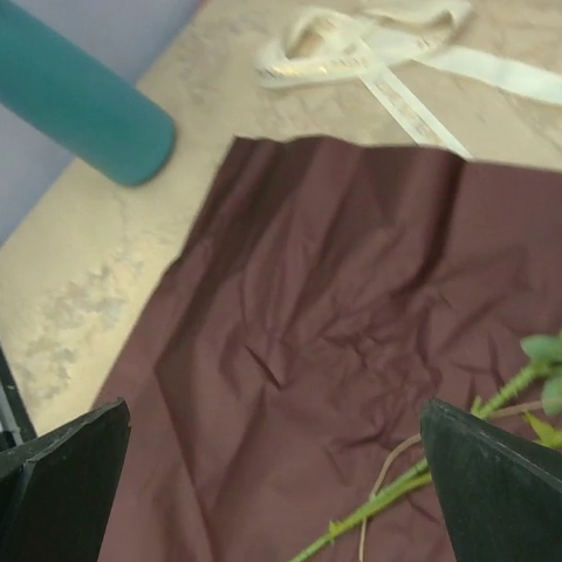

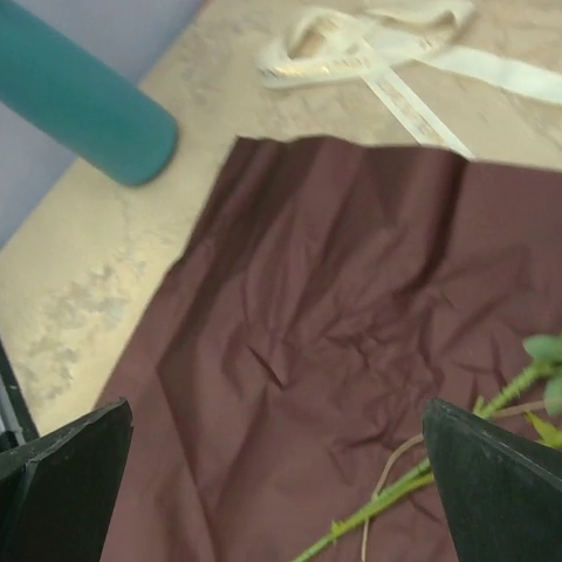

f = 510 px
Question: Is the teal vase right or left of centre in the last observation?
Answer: left

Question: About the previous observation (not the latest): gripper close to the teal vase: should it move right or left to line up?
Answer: left

